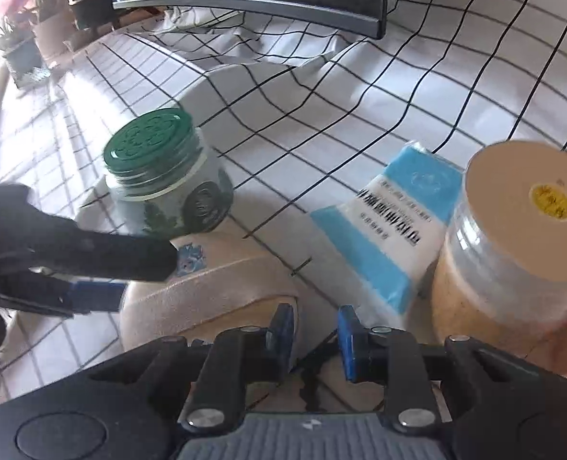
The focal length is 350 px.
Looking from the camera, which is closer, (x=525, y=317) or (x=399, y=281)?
(x=525, y=317)

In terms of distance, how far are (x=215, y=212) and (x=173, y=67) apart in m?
0.233

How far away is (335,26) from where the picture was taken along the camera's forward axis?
0.877 feet

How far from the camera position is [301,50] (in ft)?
1.234

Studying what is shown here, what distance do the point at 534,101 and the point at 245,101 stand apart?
0.268 meters

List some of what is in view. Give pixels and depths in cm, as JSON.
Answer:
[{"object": "black-checked white cloth counter", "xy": [451, 73], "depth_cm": 26.5}, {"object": "blue-and-white soft packet", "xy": [383, 236], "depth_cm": 17.4}]

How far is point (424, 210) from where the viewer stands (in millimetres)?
176

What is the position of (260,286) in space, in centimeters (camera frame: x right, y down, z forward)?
(-1.1, 2.6, 16.3)

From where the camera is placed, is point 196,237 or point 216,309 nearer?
point 216,309

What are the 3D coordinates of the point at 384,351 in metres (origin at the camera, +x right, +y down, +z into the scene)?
(0.025, 0.031, 0.085)

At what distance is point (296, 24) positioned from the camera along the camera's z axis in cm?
39.9

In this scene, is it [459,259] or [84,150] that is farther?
[84,150]

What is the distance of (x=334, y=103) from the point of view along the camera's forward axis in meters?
0.335

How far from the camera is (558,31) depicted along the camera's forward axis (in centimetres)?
20.1

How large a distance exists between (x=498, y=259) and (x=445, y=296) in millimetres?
45

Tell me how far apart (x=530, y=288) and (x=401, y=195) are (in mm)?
99

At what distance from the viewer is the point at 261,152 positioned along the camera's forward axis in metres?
0.305

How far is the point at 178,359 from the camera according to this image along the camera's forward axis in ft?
0.258
